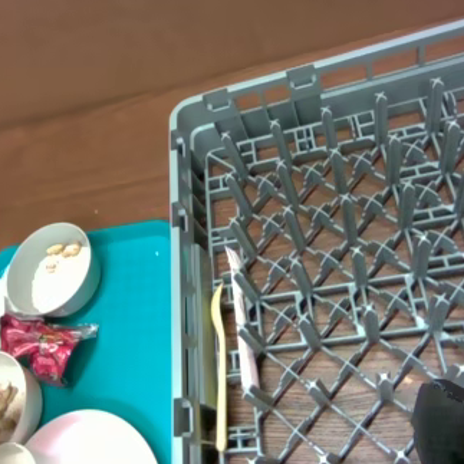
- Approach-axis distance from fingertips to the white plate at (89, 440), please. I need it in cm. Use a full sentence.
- Looking down the gripper's axis, the fingertips are behind the white plate at (89, 440) by 27.3cm.
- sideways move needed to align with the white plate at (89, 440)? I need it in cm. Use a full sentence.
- The left/right displacement of the white plate at (89, 440) relative to the tool tip is 11.0cm to the left.
